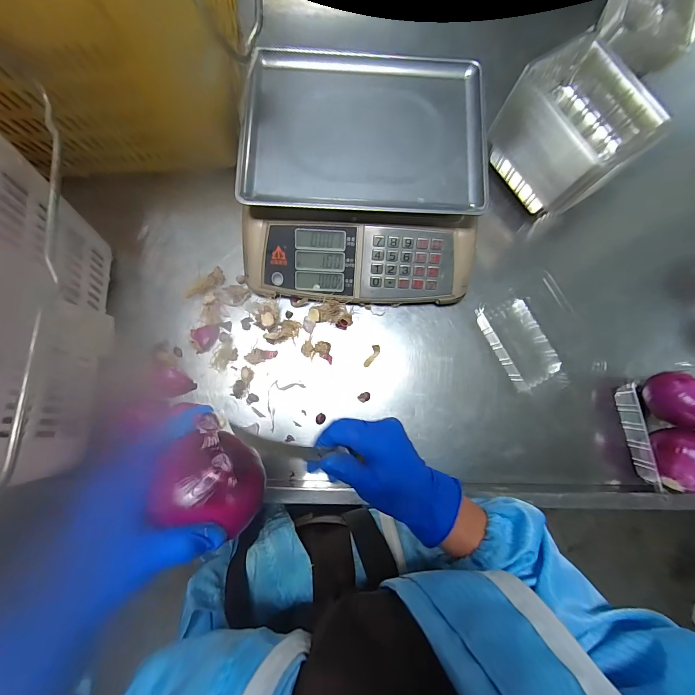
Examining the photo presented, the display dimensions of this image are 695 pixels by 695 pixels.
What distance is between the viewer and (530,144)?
0.497 metres

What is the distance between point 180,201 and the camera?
55.4cm

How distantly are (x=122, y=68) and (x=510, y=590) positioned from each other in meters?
0.660

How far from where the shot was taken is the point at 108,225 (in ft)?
1.763

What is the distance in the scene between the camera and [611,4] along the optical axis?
0.567 metres

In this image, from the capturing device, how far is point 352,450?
11.42 inches

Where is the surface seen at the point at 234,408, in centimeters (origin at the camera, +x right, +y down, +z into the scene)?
(-16.9, 9.2, 49.7)

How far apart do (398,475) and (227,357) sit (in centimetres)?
32.8

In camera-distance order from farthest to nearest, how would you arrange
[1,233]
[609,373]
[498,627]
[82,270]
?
[609,373] > [82,270] > [1,233] > [498,627]

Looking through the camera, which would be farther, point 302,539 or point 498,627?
point 302,539

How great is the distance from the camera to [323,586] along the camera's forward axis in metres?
0.325

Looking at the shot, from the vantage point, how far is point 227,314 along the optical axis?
0.516m

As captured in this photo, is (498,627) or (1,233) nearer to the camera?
(498,627)

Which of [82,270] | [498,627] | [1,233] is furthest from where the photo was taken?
[82,270]

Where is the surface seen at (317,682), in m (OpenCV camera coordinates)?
(-0.018, 0.206, 0.203)

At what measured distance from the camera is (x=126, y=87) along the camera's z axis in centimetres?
42.9

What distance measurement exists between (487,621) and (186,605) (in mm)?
309

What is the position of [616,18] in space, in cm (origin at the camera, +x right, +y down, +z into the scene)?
(43.5, -53.2, 53.5)

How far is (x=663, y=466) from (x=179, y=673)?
584 millimetres

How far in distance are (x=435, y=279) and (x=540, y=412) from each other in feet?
0.862

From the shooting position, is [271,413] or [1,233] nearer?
[1,233]

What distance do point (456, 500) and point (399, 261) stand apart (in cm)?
32.7

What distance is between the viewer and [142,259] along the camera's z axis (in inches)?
21.45
